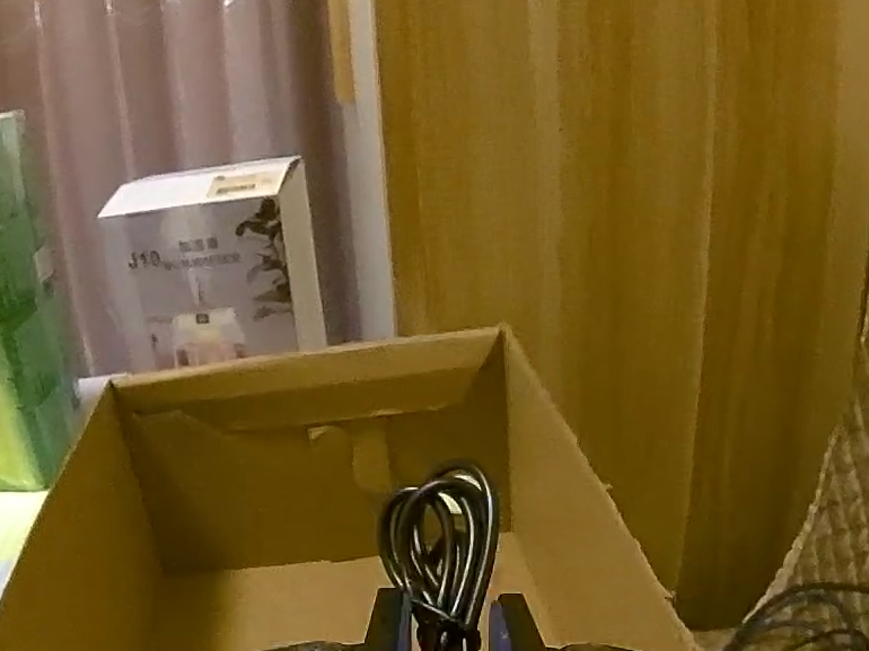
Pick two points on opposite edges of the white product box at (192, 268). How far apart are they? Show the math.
Physical span ~ 14.9 cm
Edges: (109, 281), (314, 250)
Span in the image = sqrt((314 - 109)**2 + (281 - 250)**2) = 207 px
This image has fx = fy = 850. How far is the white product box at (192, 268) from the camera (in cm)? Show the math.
Distance = focal length * physical span / span in the image = 850 * 14.9 / 207 = 61.2 cm
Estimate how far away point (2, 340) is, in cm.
51.0
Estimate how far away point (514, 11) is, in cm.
64.9
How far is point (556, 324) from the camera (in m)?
0.78
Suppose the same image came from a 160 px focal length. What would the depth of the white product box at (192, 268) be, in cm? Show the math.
Distance = focal length * physical span / span in the image = 160 * 14.9 / 207 = 11.5 cm
